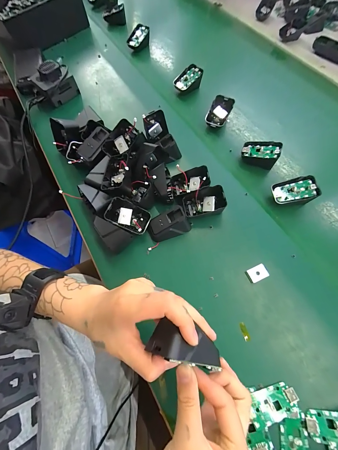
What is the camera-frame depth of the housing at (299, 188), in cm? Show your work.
Opposite edges: (273, 199), (317, 185)
Actual size parallel to the image plane: about 8.3 cm
Size in pixels = sqrt((317 - 273)^2 + (199 - 185)^2) = 46 px
Focal length: about 210 px
Distance = focal length * actual size / size in pixels = 210 * 8.3 / 46 = 37.9 cm
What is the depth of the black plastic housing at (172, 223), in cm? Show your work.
Opposite edges: (150, 236), (186, 217)
Actual size parallel to the image plane: about 6.8 cm
Size in pixels = sqrt((186 - 150)^2 + (236 - 217)^2) = 41 px
Distance = focal length * actual size / size in pixels = 210 * 6.8 / 41 = 34.8 cm
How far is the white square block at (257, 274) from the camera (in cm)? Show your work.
Opposite edges: (248, 278), (266, 269)
Actual size parallel to the image plane: about 3.1 cm
Size in pixels = sqrt((266 - 248)^2 + (278 - 269)^2) = 20 px
Distance = focal length * actual size / size in pixels = 210 * 3.1 / 20 = 32.5 cm
